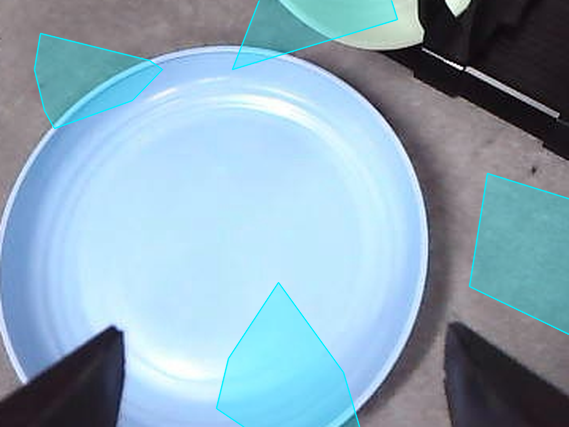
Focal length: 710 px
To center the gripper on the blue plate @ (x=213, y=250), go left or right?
left

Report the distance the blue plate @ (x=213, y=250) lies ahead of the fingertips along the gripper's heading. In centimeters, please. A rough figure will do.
20 cm

